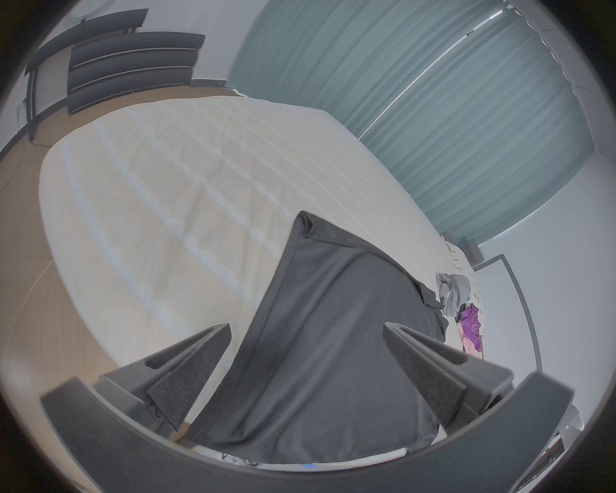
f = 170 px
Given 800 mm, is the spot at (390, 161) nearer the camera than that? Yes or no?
no
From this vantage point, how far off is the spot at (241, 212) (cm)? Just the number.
24
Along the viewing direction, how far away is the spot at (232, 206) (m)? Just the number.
0.24
